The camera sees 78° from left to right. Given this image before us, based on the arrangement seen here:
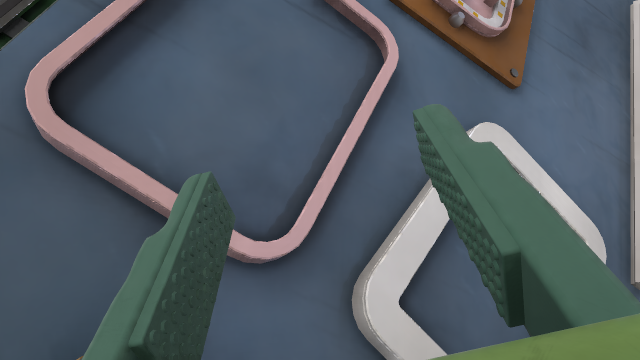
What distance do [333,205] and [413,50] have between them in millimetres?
164

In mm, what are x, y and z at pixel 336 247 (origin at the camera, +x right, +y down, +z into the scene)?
(10, 41, 244)

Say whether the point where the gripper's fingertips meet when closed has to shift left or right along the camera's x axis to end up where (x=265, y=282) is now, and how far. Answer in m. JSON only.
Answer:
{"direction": "left", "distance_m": 0.029}

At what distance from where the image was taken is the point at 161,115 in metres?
0.227

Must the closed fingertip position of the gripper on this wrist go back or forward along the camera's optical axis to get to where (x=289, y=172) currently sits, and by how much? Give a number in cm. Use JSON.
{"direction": "forward", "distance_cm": 10.2}

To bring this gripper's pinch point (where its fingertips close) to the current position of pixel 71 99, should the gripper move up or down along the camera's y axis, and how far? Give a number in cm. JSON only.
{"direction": "up", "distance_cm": 3.5}

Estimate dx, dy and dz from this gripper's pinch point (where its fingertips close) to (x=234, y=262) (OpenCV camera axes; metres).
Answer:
(-0.045, 0.052, 0.070)

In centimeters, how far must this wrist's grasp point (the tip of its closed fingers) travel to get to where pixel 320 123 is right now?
12.8

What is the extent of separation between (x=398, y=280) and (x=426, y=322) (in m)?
0.042

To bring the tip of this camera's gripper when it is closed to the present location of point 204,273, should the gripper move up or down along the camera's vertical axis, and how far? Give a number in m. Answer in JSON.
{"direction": "down", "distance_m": 0.034}

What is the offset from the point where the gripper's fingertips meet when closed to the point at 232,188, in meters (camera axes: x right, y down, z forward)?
(-0.049, 0.012, 0.083)

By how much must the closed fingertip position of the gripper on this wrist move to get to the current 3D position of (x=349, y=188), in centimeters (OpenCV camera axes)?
(2.0, 1.3, 11.6)

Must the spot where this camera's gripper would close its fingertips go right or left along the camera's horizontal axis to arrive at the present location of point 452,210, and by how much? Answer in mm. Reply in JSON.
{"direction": "right", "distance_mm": 36}

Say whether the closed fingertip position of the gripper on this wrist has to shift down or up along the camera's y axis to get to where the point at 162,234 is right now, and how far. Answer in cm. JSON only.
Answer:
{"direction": "down", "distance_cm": 2.3}

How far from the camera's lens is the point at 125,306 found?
9.0 cm

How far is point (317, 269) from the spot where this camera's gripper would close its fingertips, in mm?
106

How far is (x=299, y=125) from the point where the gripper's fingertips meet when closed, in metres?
0.121

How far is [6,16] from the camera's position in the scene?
0.959 m

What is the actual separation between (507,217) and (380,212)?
0.621 ft

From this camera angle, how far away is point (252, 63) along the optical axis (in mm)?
264
